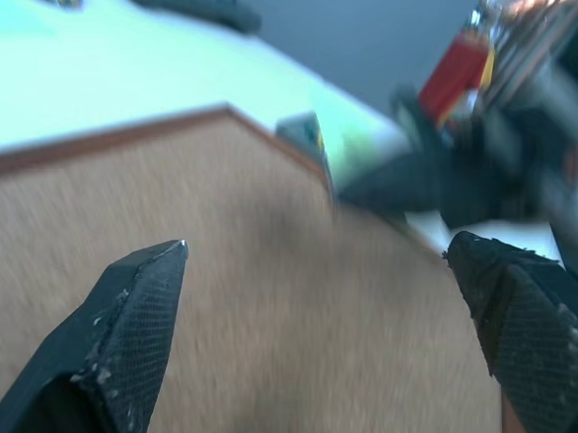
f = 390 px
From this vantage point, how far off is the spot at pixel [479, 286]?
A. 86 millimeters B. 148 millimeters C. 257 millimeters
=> A.
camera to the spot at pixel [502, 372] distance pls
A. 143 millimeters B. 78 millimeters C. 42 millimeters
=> B.
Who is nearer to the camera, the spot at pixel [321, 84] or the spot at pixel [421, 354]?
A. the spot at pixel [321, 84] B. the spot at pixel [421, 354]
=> B.
